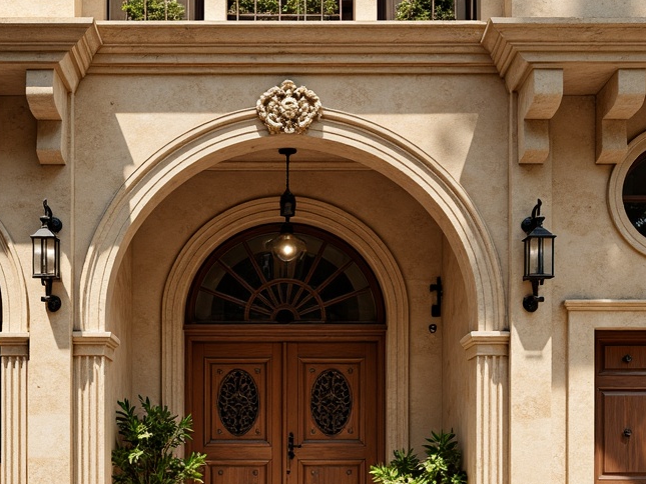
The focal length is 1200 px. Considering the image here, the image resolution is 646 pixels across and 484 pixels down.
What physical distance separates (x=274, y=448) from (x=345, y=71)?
404 cm

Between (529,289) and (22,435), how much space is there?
4257 millimetres

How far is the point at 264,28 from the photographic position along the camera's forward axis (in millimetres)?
9737

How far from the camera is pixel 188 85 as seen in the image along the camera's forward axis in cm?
996

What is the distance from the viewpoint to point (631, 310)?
985cm

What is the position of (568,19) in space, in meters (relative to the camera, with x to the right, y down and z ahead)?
(1.88, -1.71, 9.24)

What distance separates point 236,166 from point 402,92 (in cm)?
237

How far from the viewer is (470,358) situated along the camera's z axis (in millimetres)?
10059

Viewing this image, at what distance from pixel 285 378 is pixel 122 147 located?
326 centimetres

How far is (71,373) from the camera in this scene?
969 centimetres

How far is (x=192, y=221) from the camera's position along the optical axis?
1180cm

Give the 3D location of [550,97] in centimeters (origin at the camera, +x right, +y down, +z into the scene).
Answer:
(178, -113, 945)

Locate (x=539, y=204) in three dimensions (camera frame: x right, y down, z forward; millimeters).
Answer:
(1716, -300, 9616)

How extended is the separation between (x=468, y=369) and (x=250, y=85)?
9.88 ft

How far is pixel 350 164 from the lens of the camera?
38.9ft

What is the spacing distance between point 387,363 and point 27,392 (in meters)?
3.71

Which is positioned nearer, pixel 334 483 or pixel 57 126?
pixel 57 126

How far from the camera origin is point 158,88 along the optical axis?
9.96m

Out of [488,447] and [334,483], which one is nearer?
[488,447]

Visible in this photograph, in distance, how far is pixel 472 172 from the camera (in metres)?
9.97

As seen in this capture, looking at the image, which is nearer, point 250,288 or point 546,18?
point 546,18
